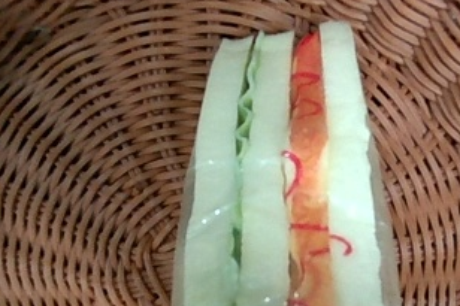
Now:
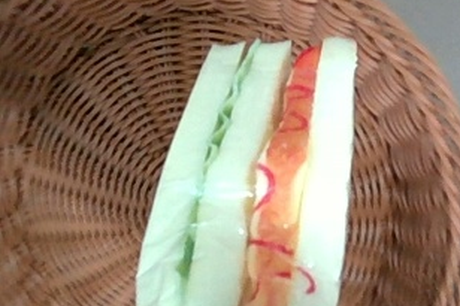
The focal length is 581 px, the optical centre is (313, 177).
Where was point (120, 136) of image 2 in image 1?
[82, 163]
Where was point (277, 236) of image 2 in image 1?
moved
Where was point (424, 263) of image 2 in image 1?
out of view
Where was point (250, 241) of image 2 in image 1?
moved
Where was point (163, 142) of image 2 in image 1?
[145, 172]
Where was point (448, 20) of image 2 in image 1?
out of view
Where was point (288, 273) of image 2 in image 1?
moved
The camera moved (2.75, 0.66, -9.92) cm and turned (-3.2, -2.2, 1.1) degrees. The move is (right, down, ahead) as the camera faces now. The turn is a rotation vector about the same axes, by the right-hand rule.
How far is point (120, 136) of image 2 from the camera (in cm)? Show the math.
Match in image 1: (82, 163)
Lens distortion: small
Corrected for the turn = (82, 163) rotated by (3.2, 2.2, -1.1) degrees = (106, 135)
Shift in x = 106 − 120 = -14 px
Pixels from centre = 106 − 313 = -207 px
Depth = (focal length × move right − pixels from centre × move ahead) ÷ shift = (581 × 2.75 − (-207) × (-9.92)) ÷ (-14) = (1597.75 − 2053.44) ÷ (-14) = -455.69 ÷ (-14) = 32.5 cm
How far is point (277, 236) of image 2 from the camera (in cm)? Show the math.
Match in image 1: it moved, so can't triangulate
Depth by eye ≈ 13.7 cm
